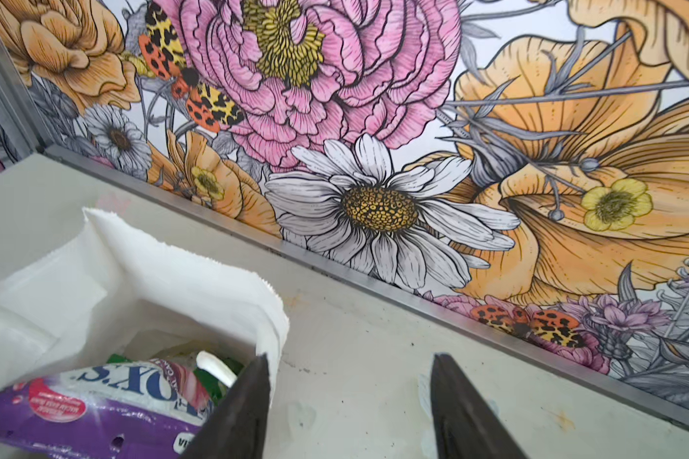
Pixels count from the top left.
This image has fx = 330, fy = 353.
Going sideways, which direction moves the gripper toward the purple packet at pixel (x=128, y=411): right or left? Left
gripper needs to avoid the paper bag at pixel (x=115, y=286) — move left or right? Right
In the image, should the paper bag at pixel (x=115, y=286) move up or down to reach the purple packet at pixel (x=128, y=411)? Down
